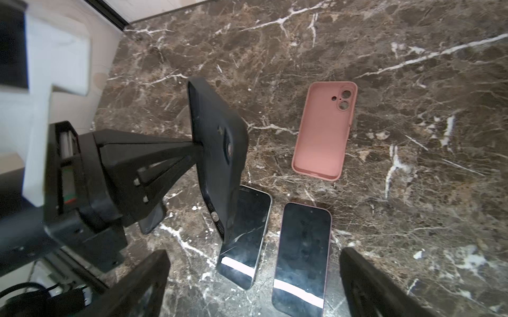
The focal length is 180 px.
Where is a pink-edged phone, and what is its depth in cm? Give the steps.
Location: (302, 257)
Endpoints: (277, 258), (327, 263)
Apparent span = sqrt((327 - 277)^2 + (263 - 258)^2) = 50 px
True span ≈ 7.1 cm
Depth = focal length * true span / apparent span = 180 * 7.1 / 50 = 25.6 cm
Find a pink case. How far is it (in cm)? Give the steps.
Location: (323, 131)
Endpoints: (314, 177), (335, 81)
Apparent span = sqrt((335 - 314)^2 + (177 - 81)^2) = 98 px
True span ≈ 15.2 cm
Depth = focal length * true span / apparent span = 180 * 15.2 / 98 = 27.9 cm
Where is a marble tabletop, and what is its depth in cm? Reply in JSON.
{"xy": [412, 137], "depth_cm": 24.2}
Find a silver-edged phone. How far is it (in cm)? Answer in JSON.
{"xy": [247, 219], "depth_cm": 30.1}
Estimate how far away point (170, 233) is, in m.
0.369
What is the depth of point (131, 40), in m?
0.598
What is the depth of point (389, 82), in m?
0.267
